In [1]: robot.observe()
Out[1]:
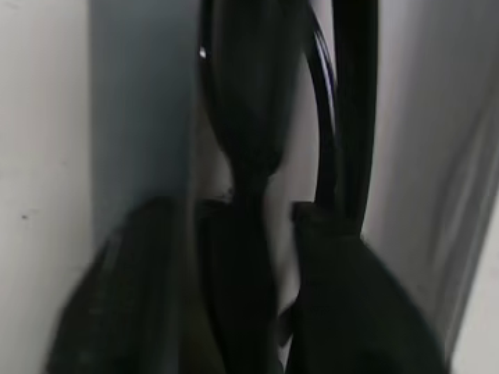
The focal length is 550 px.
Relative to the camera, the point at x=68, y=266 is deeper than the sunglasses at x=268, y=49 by 0.031 meters.
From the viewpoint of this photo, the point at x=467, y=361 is 0.230 meters away.
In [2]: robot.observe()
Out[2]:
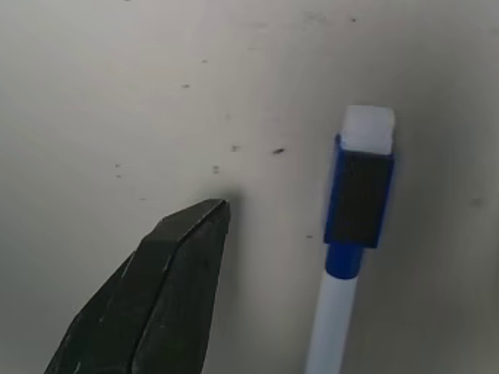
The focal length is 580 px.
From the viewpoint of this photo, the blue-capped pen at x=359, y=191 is 0.126 meters away.
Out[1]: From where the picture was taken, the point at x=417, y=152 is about 0.177 meters away.
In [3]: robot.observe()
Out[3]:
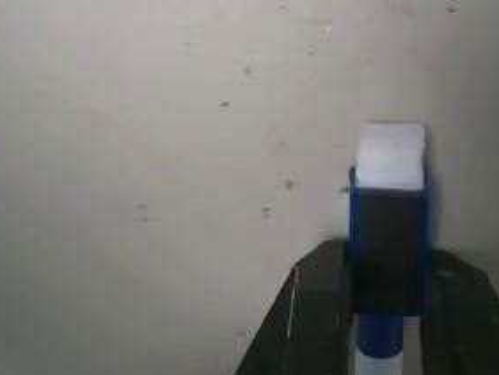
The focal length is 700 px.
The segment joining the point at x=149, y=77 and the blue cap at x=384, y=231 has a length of 0.044 meters.
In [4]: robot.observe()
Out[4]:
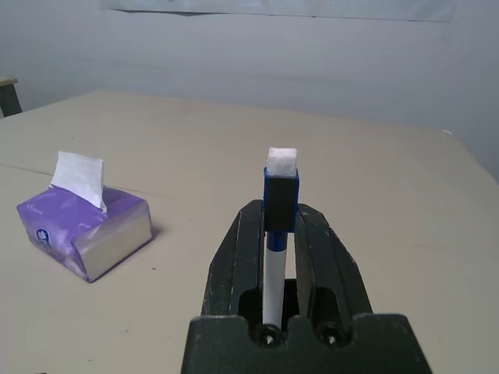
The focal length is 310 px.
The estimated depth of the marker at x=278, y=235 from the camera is 0.122 meters.
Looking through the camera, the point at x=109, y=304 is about 0.310 meters away.
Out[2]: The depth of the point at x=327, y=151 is 0.127 meters.
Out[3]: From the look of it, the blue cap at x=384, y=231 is 0.111 meters from the camera.
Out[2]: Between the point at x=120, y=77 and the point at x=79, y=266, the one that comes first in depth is the point at x=120, y=77.
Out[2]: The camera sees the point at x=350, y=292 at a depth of 0.143 meters.
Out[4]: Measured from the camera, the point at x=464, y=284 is 0.361 meters away.
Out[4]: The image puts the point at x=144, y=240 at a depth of 0.393 meters.
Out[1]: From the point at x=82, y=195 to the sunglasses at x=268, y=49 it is 0.063 meters.
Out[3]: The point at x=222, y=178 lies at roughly 0.117 meters from the camera.
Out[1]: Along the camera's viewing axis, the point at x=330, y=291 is 0.095 meters out.
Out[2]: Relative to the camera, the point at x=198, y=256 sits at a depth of 0.108 meters.
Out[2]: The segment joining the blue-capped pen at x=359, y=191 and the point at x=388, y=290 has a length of 0.031 meters.
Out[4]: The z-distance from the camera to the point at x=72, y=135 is 0.743 meters.
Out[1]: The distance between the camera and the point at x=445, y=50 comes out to 0.167 meters.
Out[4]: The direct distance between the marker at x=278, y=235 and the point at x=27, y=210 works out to 0.351 meters.
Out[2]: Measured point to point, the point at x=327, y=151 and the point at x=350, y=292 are 0.039 meters apart.
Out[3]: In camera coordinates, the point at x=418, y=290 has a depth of 0.113 meters.
